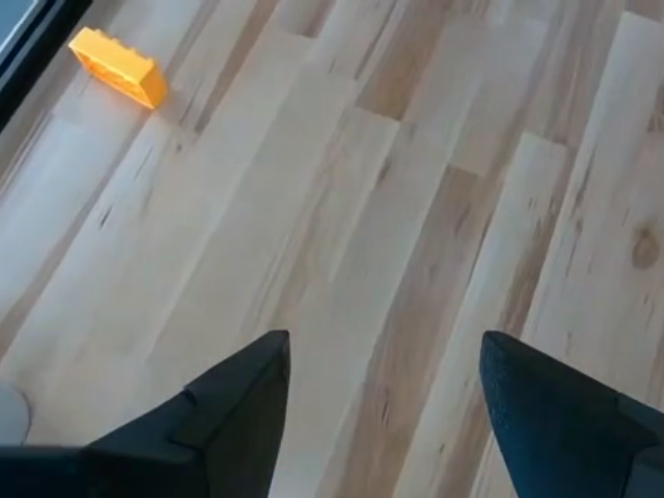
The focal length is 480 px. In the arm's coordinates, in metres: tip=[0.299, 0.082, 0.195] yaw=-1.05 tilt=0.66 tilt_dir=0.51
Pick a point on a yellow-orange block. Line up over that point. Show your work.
Yellow-orange block: at (129, 72)
Spot straight below the gripper: (365, 402)
Gap right in the image: about -0.164 m
Gap up in the image: about 0.226 m
Image right, in the arm's axes = (cos(yaw), sin(yaw)) = (cos(-1.05), sin(-1.05)) = (0.498, -0.867)
Image up, in the arm's axes = (-sin(yaw), cos(yaw)) = (0.867, 0.498)
Move = gap right * image right + gap up * image up = -0.164 * (0.498, -0.867) + 0.226 * (0.867, 0.498) = (0.114, 0.255) m
Goal = tip + move = (0.299, 0.082) + (0.114, 0.255) = (0.413, 0.337) m
Distance to move = sqrt(0.114^2 + 0.255^2) = 0.279 m
Already lined up (within 0.02 m)? 0.279 >= 0.02, so no
